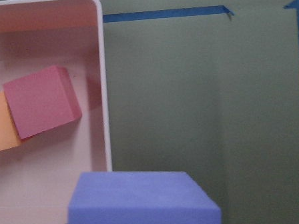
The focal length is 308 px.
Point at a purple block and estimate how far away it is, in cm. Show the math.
Pixel: (143, 205)
Opposite edges: (70, 203), (215, 203)
Apparent size = 215 - 70 = 145 px
Physical size: about 6.0 cm
Depth = focal length * physical size / apparent size = 308 * 6.0 / 145 = 12.7 cm
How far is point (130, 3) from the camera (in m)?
0.383
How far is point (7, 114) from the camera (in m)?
0.330
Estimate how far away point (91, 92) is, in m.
0.382
